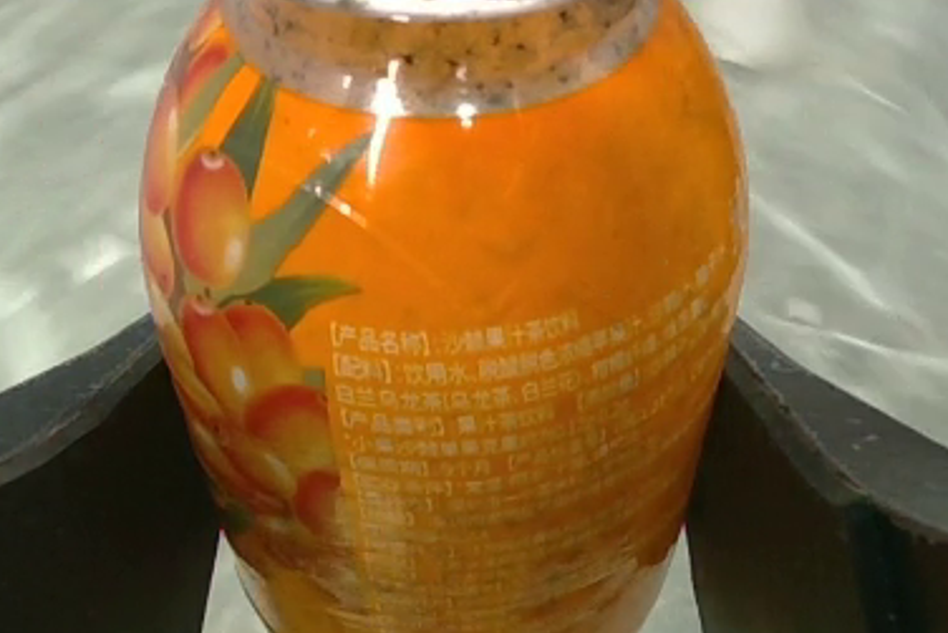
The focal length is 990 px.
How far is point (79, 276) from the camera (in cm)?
42.1
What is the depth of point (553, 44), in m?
0.075
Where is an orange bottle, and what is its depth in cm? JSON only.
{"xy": [447, 185], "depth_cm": 7.5}
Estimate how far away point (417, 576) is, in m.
0.097
